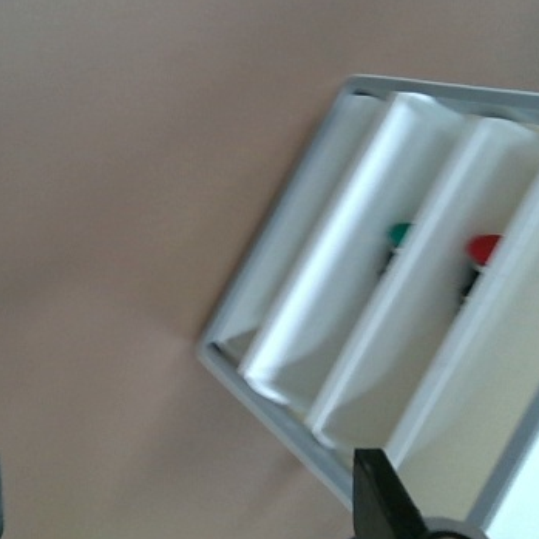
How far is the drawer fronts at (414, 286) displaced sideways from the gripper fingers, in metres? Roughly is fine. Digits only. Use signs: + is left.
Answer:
-0.15
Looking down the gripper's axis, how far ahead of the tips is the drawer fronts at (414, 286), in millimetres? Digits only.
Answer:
258
